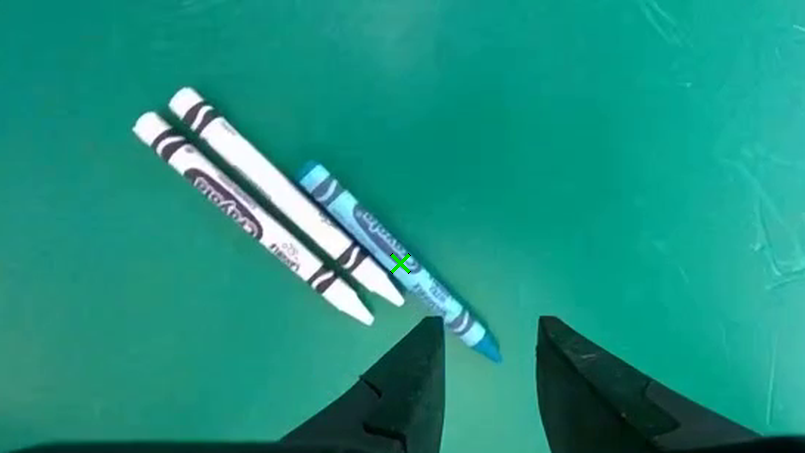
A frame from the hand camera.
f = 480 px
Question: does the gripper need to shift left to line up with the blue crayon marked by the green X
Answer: yep

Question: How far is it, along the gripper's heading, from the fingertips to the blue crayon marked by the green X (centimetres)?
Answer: 5.0

